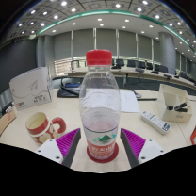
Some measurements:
[request] whether the red-patterned cup located at [40, 126] is farther from the viewer than the tabletop located at [137, 121]
(Y/N)
[reply] N
[request] What's the z-distance of point [95, 137] from the camera?
[reply] about 115 millimeters
[request] Is it the case that point [75, 88] lies farther from the camera than point [86, 107]? (Y/N)
[reply] Y
[request] How far is the red-patterned cup located at [40, 126] to the tabletop located at [137, 121]?
[reply] about 329 millimeters
[request] What's the z-distance of point [71, 86] from the camera?
[reply] about 551 millimeters
[request] hey which is further back, point [98, 116] or point [68, 124]
[reply] point [68, 124]
[request] In three-dimensional space, how far apart are point [95, 137] and point [86, 107]?
[reply] about 51 millimeters
[request] How far from the camera would you say point [91, 52] is?
[reply] about 83 millimeters
